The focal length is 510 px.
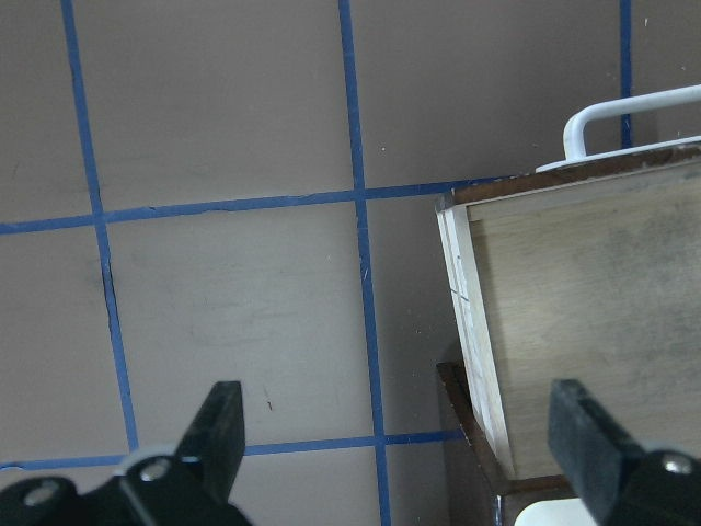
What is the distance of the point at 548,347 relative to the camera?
35.3 centimetres

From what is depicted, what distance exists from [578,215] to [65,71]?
0.443 metres

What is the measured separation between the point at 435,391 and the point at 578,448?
1.234 ft

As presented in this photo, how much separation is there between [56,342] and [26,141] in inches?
7.34

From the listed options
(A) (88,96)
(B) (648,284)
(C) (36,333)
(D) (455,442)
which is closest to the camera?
(B) (648,284)

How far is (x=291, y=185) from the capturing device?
46.3 cm

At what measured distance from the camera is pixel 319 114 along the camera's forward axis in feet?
1.491

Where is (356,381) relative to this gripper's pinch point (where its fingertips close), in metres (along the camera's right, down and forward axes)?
(-0.014, 0.076, 0.329)

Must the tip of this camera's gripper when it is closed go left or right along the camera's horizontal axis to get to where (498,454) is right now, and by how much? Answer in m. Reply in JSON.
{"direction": "right", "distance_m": 0.076}

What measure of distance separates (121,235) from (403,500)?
1.216ft

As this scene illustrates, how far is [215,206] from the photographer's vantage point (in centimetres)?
46.6

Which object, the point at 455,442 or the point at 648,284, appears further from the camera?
the point at 455,442

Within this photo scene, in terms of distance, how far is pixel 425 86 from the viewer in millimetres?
451

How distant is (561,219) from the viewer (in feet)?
1.149

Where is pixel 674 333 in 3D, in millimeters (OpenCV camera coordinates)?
(217, 50, 351)

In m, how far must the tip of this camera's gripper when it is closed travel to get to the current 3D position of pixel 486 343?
0.170

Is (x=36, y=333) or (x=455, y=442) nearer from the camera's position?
(x=455, y=442)

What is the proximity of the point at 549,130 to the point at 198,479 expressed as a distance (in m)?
0.434

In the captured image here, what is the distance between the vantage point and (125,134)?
0.457m

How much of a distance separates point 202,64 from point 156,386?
30.1cm

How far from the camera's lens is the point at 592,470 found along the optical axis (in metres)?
0.115

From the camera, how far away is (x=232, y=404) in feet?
0.434

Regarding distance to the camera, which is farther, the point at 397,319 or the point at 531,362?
the point at 397,319

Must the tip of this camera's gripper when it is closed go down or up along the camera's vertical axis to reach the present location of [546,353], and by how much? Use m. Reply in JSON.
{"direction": "down", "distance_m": 0.025}

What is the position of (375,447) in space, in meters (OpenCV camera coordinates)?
(0.016, 0.181, 0.497)

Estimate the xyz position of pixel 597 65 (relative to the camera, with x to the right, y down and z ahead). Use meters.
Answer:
(0.209, -0.172, 0.447)

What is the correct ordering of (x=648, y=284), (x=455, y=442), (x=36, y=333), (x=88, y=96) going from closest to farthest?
(x=648, y=284) → (x=455, y=442) → (x=88, y=96) → (x=36, y=333)
